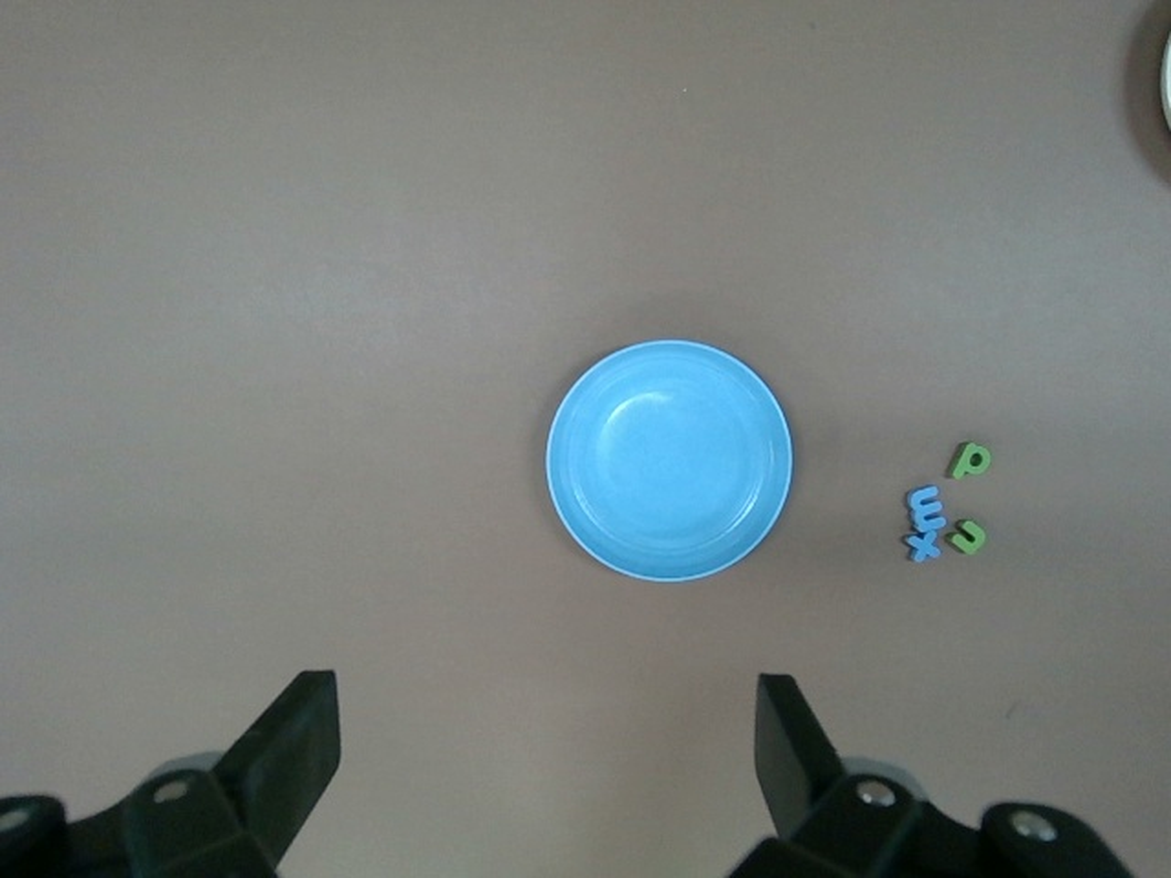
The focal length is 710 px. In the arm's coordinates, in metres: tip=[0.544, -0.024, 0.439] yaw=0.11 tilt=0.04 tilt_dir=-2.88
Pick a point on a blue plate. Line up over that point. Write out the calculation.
Blue plate: pixel (668, 461)
Going straight down, the gripper lands at: (600, 471)
Offset right in the image ≈ 0.058 m
Offset up in the image ≈ 0.008 m
Image right, in the arm's axes = (cos(yaw), sin(yaw)) = (cos(0.11), sin(0.11)) = (0.994, 0.110)
Image up, in the arm's axes = (-sin(yaw), cos(yaw)) = (-0.110, 0.994)
Move = offset right × image right + offset up × image up = 0.058 × (0.994, 0.110) + 0.008 × (-0.110, 0.994) = (0.057, 0.014) m
Goal = tip + move = (0.544, -0.024) + (0.057, 0.014) = (0.601, -0.010) m
Length of the move = √(0.057² + 0.014²) = 0.059 m
Lined up already (within 0.02 m)? 0.059 ≥ 0.02, so no
